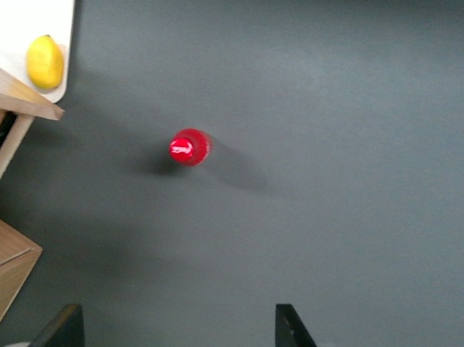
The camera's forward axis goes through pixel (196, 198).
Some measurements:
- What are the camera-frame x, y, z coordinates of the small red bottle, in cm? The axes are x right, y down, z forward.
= (-0.7, -5.7, 36.9)
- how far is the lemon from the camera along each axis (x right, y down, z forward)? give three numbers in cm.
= (-23.7, -21.3, 50.9)
